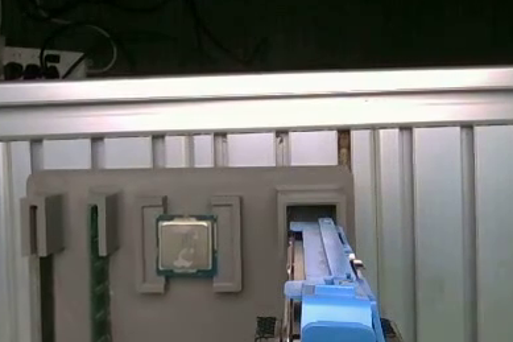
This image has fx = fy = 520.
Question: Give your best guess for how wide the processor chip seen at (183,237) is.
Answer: That'd be about 3.5 centimetres.

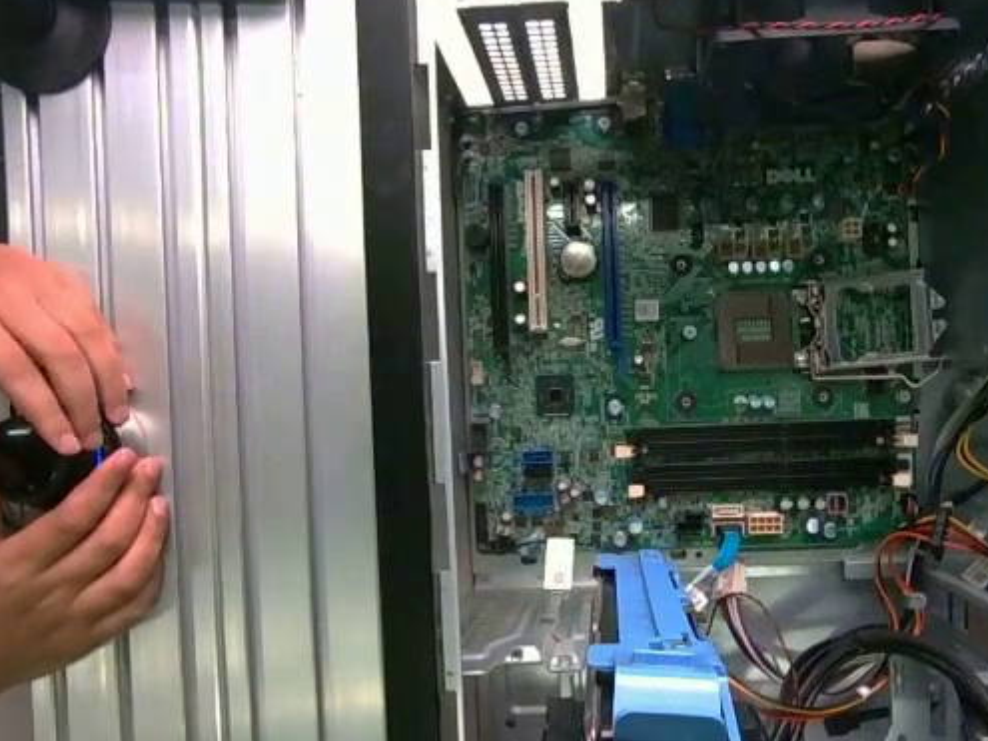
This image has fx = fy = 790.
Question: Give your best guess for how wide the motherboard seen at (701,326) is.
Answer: That'd be about 24.8 centimetres.

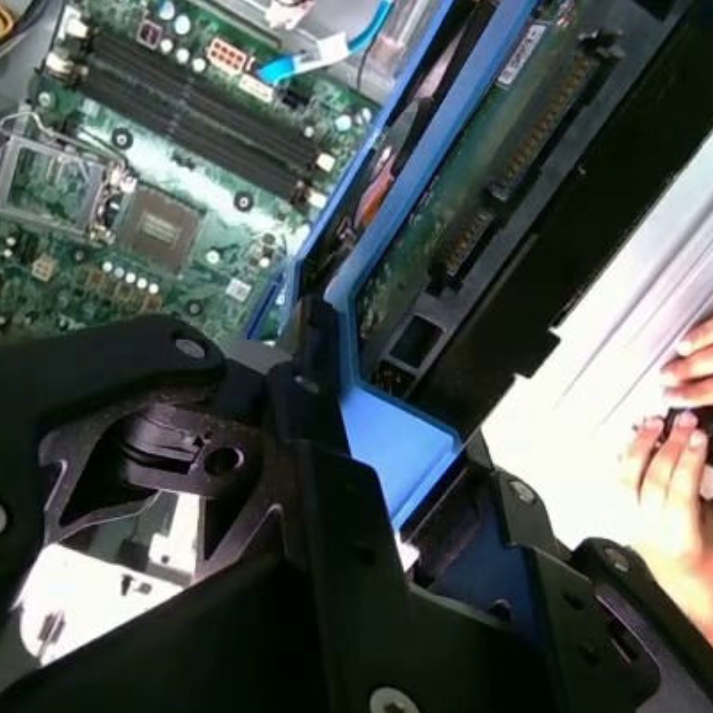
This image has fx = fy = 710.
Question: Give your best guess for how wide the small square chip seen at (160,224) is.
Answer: That'd be about 4.1 centimetres.

